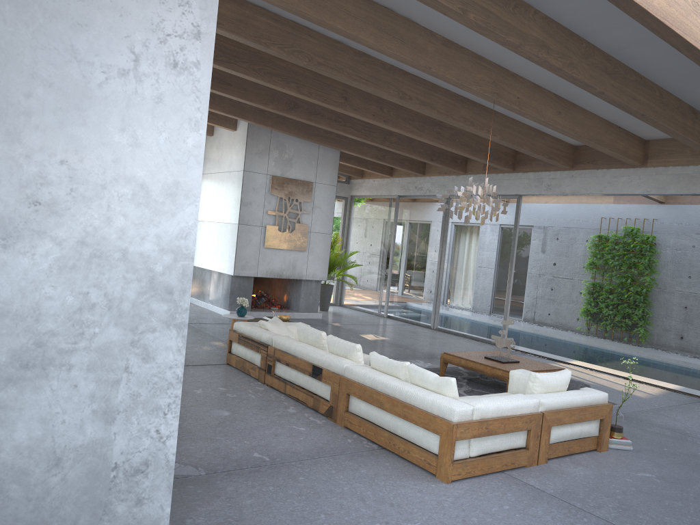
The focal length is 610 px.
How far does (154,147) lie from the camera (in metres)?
1.97

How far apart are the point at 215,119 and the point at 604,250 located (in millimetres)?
8942

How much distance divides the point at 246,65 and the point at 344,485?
5.55 m

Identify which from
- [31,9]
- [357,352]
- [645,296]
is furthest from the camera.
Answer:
[645,296]

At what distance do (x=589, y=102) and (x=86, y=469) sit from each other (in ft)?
24.3

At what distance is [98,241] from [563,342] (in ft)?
40.3

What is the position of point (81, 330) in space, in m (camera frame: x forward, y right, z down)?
(1.88, -0.83, 0.21)

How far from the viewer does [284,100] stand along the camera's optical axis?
931cm

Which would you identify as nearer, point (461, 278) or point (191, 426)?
point (191, 426)

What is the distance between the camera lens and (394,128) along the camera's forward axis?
9.11 m

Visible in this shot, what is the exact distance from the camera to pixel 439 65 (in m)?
6.41

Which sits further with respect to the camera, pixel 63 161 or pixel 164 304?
pixel 164 304

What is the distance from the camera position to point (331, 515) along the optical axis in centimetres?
353

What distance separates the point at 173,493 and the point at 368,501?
1181 mm

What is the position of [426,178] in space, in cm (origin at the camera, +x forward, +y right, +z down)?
(1262, 159, -174)

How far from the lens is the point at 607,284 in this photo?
1353 centimetres

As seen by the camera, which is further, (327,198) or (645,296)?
(645,296)

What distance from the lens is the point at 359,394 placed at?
505 centimetres

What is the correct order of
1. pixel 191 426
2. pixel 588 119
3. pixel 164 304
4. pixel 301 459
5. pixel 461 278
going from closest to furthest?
1. pixel 164 304
2. pixel 301 459
3. pixel 191 426
4. pixel 588 119
5. pixel 461 278

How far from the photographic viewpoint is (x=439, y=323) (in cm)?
1227

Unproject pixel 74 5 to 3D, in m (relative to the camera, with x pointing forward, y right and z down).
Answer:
(1.79, -0.82, -0.76)

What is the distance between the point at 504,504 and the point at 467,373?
13.8 feet

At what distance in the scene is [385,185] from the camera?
13750mm
